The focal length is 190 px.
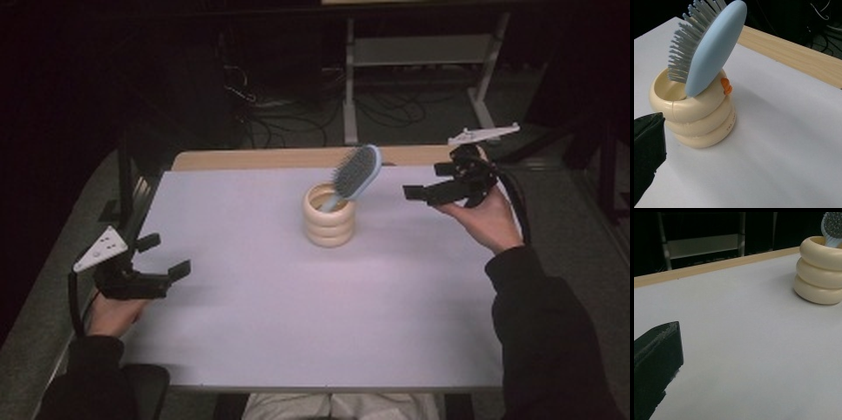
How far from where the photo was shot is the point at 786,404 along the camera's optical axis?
182mm

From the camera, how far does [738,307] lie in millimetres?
315

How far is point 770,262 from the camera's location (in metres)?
0.484

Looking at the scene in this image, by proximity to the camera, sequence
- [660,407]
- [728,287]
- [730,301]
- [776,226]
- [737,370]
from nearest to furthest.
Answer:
[660,407] → [737,370] → [730,301] → [728,287] → [776,226]

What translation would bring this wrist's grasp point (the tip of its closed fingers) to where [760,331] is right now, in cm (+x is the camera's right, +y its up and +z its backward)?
(1.1, -1.4, -15.8)

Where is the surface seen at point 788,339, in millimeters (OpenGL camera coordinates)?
(70, -33, -256)

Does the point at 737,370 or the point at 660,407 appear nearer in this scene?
the point at 660,407

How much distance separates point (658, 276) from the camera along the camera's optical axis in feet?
1.469

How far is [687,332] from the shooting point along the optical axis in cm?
26.4

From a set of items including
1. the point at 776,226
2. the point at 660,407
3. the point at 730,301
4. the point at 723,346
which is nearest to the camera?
the point at 660,407

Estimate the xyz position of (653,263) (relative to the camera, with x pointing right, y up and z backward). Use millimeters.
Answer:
(-589, 368, -1382)

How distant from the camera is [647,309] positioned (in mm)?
303

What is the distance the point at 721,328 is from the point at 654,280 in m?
0.241

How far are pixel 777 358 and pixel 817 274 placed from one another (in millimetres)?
161

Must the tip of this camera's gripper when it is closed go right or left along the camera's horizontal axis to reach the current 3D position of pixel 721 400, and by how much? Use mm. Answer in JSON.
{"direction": "left", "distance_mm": 37}

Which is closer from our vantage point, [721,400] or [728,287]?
[721,400]

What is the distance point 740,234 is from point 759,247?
0.357 metres

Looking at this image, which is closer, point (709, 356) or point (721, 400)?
point (721, 400)

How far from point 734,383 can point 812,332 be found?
14.2 centimetres

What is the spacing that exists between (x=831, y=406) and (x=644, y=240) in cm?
142.7

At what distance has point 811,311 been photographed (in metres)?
0.314

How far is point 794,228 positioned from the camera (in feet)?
4.931

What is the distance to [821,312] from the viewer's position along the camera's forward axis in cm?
31.1

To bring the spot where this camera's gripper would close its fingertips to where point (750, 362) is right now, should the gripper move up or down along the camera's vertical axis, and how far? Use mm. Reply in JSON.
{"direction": "down", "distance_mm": 48}

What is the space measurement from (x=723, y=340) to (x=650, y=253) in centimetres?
130.8

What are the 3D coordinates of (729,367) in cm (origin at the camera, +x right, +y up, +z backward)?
(-0.9, -5.9, -21.8)

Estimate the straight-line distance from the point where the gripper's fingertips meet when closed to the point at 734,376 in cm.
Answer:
11.6
